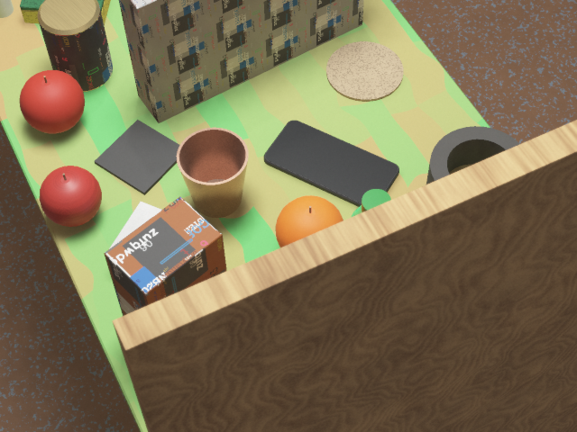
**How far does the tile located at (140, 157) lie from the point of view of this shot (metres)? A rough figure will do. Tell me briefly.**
That's 1.3 m.

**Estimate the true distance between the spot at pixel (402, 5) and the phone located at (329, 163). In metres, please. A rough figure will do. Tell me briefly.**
About 1.4 m, straight-line.

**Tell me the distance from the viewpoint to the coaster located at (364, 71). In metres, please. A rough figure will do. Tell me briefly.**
Somewhere near 1.3 m.

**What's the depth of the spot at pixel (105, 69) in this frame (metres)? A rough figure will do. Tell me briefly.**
The depth is 1.3 m.

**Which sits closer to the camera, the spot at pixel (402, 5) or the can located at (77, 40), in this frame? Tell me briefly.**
The can located at (77, 40) is closer to the camera.

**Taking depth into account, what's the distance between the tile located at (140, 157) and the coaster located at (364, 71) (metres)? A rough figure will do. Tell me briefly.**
I get 0.3 m.

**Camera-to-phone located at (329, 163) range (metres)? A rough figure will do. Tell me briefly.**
Approximately 1.3 m.

